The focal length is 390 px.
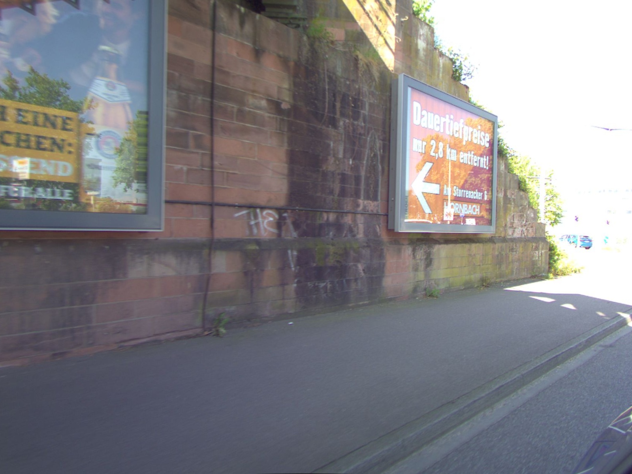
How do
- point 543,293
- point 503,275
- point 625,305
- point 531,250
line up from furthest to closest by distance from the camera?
point 531,250 > point 503,275 > point 543,293 > point 625,305

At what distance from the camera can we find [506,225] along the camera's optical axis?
1011 centimetres

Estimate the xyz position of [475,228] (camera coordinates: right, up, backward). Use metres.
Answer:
(24.53, 1.19, -54.88)

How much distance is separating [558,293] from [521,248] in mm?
2464

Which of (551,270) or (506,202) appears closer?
(506,202)

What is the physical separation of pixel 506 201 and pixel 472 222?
4862 cm

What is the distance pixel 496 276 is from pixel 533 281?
1.83 metres

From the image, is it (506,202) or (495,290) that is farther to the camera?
(506,202)

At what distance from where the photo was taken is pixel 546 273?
1240 centimetres

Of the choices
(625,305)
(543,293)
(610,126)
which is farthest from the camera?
(610,126)

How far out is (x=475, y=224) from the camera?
5484 centimetres

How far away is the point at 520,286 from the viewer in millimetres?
9804

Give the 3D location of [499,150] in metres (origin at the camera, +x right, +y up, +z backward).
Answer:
(5.20, 2.17, -10.18)

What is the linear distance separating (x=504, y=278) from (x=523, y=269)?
4.05 ft

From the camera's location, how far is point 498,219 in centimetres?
1036

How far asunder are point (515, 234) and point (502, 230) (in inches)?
66.0

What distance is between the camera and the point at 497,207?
32.1ft

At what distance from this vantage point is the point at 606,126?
32192 mm

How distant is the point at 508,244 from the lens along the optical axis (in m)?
10.6

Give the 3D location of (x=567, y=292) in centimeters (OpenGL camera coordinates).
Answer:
(613, -124, -896)

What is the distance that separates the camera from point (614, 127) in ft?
106

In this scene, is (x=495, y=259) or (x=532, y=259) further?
(x=532, y=259)

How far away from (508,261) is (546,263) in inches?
92.0
